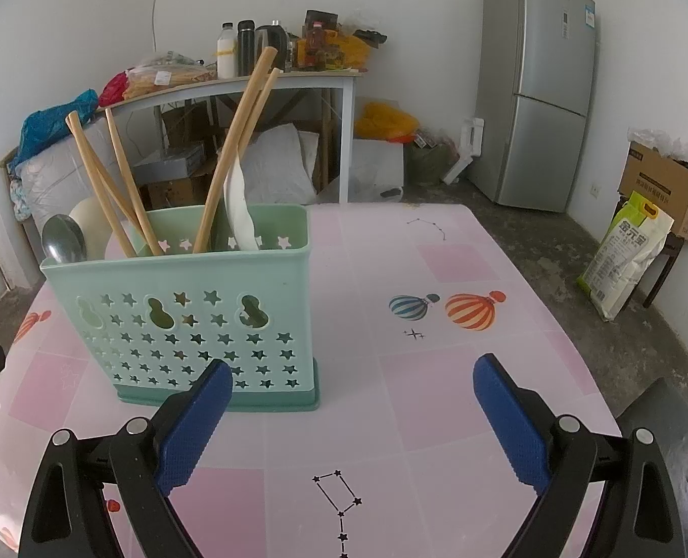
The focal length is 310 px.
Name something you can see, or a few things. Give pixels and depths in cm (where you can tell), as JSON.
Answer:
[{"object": "fridge", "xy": [541, 89], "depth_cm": 128.9}, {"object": "pink checked table", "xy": [435, 397], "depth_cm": 23.9}, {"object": "metal spoon", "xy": [63, 244]}, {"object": "cardboard box", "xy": [668, 190]}, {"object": "mint-green utensil holder", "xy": [192, 327], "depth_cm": 16.8}]

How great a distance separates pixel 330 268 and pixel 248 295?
228mm

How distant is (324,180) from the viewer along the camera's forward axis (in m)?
1.648

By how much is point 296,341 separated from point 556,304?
4.152 ft

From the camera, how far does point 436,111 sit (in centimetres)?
196.3

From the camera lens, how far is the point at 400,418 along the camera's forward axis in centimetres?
22.4

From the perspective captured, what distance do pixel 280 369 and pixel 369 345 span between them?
4.35 inches

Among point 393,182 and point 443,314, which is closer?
point 443,314

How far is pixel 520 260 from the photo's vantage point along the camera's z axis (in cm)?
131.2

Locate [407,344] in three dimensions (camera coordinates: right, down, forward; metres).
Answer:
(0.060, 0.063, 0.289)

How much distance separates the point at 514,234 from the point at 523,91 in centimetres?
85.3

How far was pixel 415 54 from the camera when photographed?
1.709m

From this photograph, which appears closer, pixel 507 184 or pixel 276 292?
pixel 276 292

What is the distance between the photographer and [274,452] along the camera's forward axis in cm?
19.6

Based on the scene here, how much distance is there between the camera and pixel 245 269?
0.148 metres

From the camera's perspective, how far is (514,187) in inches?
66.56

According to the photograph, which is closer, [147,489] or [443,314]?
[147,489]

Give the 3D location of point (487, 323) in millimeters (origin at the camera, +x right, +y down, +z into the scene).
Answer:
(156, 49, 312)
